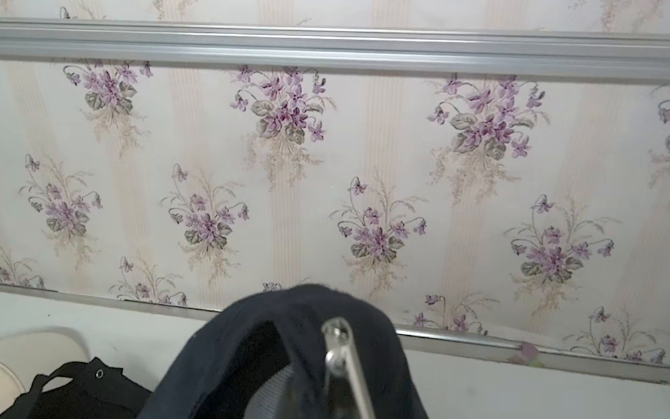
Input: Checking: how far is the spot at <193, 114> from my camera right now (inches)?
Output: Approximately 21.0in.
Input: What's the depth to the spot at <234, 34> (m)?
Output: Somewhere near 0.418m.
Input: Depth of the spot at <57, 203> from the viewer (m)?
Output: It's 0.627m away.
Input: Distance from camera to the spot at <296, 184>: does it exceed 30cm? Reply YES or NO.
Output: YES
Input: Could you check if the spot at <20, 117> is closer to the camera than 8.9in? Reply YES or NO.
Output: NO
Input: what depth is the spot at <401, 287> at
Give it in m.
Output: 0.656m from the camera.
